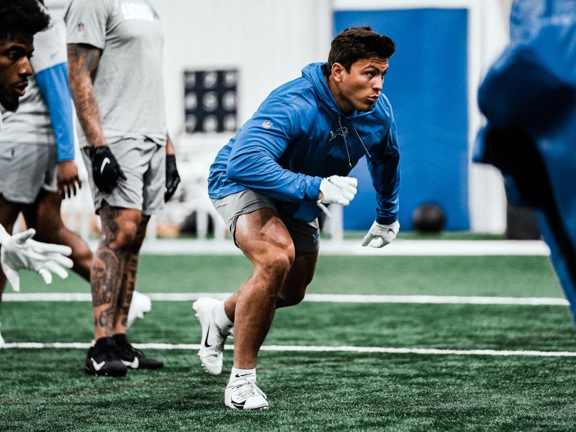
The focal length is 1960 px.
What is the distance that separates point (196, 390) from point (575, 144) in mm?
2592

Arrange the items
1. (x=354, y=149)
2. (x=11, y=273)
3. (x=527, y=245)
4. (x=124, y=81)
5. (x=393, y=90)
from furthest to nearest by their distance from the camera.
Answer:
(x=393, y=90) > (x=527, y=245) > (x=124, y=81) > (x=354, y=149) > (x=11, y=273)

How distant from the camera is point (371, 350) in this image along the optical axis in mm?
9515

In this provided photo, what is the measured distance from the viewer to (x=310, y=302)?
1384cm

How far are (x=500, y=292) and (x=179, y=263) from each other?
681 centimetres

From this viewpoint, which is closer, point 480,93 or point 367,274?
point 480,93

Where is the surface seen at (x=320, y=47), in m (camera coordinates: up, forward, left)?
(2.98, 34.56, -0.57)

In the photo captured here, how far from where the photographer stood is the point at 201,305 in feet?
26.6

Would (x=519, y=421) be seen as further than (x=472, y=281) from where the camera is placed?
No

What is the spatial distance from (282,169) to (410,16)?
92.0 feet

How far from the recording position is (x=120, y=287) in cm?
874

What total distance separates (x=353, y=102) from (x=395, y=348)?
3008 mm

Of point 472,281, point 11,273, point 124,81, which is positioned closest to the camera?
point 11,273

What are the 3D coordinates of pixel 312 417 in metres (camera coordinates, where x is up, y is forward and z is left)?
(-0.66, 6.40, -0.08)

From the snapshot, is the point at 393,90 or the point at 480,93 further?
the point at 393,90

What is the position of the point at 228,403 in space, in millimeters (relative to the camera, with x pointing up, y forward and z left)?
(-642, 6704, 202)

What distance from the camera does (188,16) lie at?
3547 centimetres

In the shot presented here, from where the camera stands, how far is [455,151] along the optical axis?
3421 cm

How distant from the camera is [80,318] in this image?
1230cm

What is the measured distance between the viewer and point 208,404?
22.8ft

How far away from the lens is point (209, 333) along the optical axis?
7.85 meters

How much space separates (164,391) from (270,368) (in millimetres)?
1112

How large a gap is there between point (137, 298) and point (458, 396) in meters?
2.68
